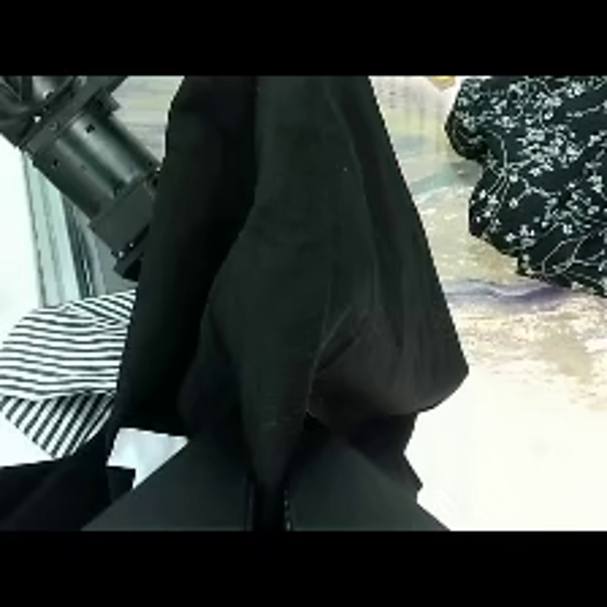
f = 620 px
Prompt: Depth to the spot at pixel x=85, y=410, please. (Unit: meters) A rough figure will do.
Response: 0.47 m

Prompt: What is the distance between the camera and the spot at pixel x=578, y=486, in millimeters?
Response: 444 mm

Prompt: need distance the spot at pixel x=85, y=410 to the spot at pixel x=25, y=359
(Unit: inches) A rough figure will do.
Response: 3 in

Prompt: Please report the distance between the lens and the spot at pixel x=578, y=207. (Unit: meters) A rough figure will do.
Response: 0.54 m

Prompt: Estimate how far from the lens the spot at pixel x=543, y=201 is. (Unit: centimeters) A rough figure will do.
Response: 55 cm

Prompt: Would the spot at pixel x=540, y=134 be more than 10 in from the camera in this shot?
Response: yes

